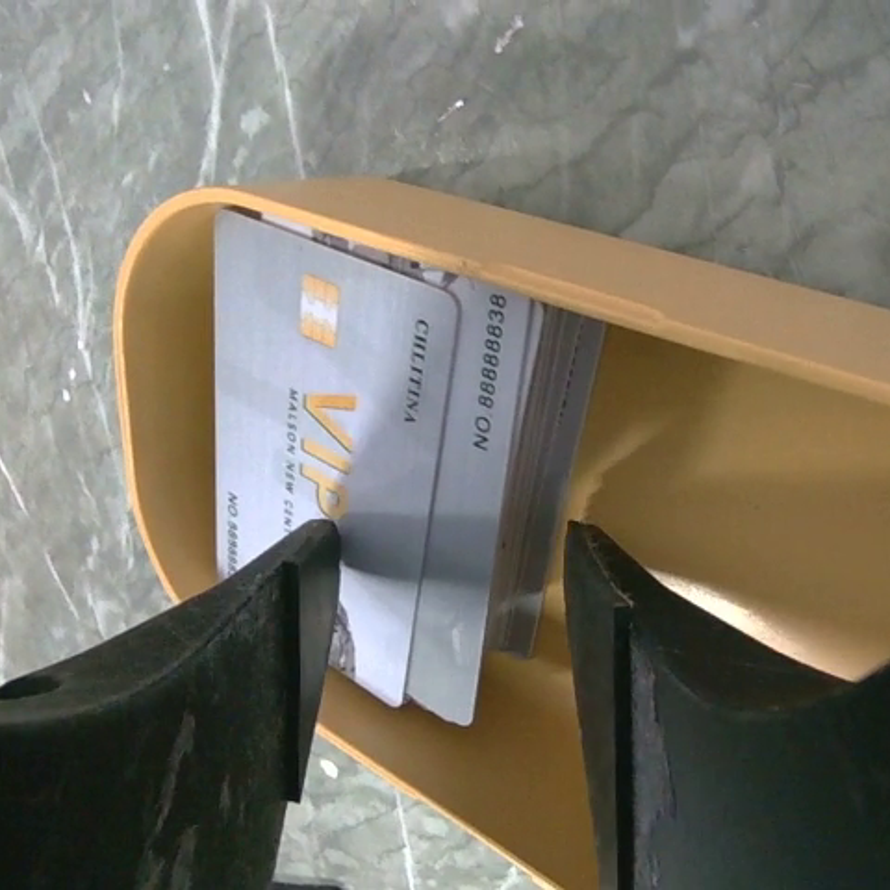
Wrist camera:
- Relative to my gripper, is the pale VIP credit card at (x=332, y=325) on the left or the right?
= left
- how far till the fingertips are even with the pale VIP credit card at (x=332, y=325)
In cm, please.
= 1.9
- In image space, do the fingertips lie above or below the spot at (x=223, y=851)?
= above
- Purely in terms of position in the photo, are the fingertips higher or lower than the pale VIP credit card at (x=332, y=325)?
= lower
